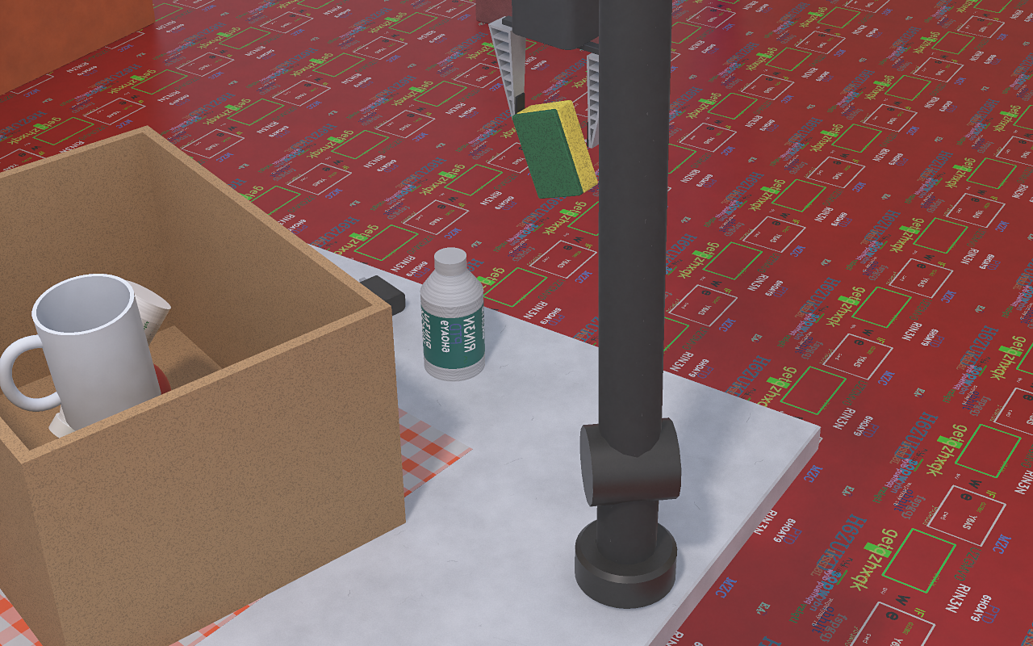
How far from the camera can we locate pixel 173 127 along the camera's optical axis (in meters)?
3.286

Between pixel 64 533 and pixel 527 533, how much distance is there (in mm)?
392

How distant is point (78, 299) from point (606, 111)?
43.1 cm

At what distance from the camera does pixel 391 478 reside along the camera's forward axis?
49.45 inches

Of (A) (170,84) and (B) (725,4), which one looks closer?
(A) (170,84)

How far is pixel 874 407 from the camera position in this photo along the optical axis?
8.003 ft

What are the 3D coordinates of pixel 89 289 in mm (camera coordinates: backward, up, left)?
(-1151, 25, 323)

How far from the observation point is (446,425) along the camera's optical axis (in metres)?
1.404

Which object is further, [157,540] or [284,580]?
[284,580]

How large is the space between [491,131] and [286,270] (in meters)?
2.021

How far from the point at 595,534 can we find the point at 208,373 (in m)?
0.452

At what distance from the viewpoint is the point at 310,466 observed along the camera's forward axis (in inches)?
46.84

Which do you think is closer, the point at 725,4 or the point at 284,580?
the point at 284,580

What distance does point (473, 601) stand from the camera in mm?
1214

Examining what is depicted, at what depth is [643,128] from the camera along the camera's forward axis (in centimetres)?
101.8

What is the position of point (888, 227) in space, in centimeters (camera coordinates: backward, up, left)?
(-290.7, 18.3, -71.1)

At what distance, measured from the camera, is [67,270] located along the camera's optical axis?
1.432 m
